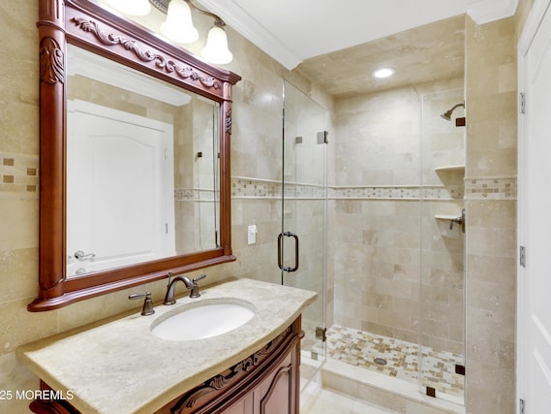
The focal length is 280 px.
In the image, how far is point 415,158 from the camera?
100 inches

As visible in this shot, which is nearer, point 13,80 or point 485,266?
point 13,80

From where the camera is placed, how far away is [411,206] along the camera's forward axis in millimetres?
2573

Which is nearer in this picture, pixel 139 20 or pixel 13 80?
pixel 13 80

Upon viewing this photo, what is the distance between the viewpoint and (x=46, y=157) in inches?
36.6

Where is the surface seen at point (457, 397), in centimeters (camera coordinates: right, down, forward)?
(118, 123, 175)

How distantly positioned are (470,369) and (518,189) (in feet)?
3.51

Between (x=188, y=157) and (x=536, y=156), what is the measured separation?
5.23 feet

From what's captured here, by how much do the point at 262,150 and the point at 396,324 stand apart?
2.12 m

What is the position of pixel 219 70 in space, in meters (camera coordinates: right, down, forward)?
(-0.30, -0.75, 1.53)

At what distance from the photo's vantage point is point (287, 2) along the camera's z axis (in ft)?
5.04

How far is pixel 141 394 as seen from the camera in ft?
2.07

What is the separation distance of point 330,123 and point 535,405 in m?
2.52

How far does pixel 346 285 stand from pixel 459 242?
1.16 m

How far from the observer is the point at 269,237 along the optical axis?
1.96 m

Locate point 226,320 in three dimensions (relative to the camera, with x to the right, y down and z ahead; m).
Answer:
(-0.22, 0.51, 1.25)

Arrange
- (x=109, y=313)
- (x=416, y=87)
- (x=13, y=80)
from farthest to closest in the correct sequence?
(x=416, y=87) > (x=109, y=313) > (x=13, y=80)

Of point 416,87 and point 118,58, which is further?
point 416,87

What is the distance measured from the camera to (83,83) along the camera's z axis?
3.43ft

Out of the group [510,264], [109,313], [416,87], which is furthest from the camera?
[416,87]

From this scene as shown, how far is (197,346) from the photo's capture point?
2.74 ft

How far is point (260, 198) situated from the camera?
1872 millimetres

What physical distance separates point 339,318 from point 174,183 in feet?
7.82
